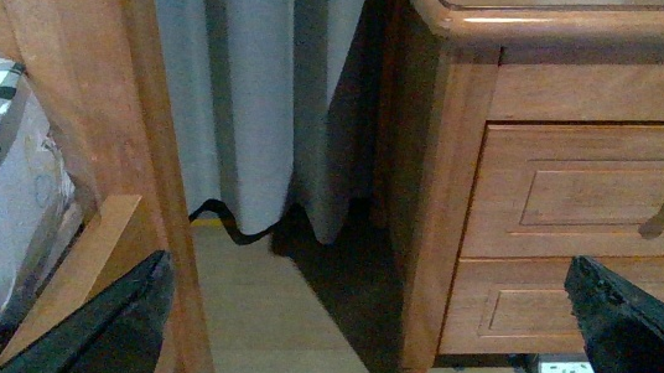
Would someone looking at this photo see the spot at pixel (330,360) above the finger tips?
No.
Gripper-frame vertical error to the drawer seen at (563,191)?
166 millimeters down.
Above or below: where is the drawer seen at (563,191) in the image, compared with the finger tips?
Above.
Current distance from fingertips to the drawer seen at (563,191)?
389 millimeters.
